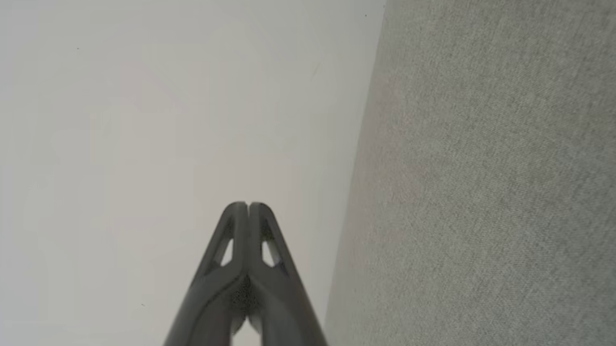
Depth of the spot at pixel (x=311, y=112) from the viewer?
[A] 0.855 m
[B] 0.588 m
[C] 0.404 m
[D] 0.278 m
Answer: B
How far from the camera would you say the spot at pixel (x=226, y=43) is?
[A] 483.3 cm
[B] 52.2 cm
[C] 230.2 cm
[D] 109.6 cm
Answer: B
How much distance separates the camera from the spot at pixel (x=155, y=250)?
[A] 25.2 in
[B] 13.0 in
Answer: A
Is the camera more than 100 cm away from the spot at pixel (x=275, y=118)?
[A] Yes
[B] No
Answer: B
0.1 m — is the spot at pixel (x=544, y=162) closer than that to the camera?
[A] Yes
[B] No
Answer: B
